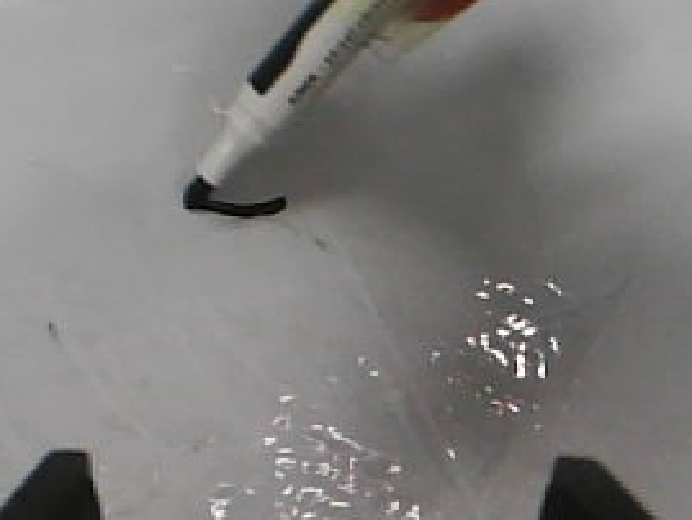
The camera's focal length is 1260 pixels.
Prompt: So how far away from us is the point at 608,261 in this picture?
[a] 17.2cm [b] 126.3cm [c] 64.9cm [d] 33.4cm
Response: [d]

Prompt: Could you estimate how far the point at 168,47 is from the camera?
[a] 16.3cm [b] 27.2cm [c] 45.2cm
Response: [b]

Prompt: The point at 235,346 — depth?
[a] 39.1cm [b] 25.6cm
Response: [b]

